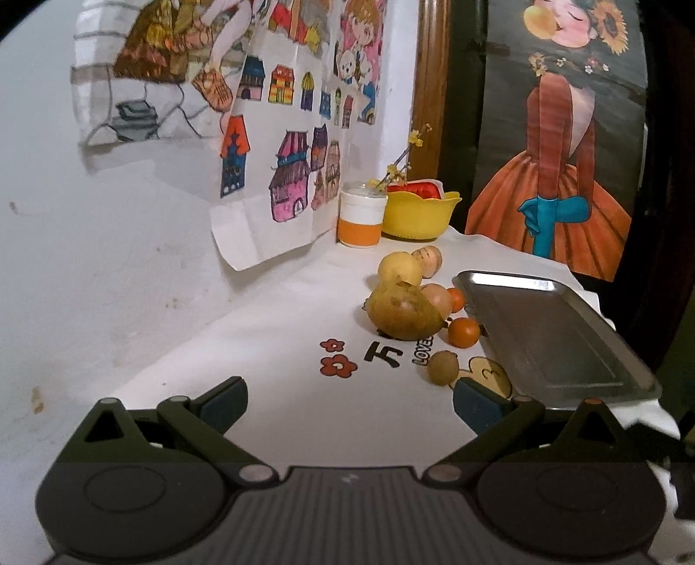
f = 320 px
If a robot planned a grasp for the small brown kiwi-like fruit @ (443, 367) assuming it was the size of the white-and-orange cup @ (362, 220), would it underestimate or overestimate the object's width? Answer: overestimate
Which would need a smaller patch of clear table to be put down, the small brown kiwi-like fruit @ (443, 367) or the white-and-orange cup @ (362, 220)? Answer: the small brown kiwi-like fruit
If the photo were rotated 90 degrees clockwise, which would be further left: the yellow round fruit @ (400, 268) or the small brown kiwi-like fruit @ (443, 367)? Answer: the small brown kiwi-like fruit
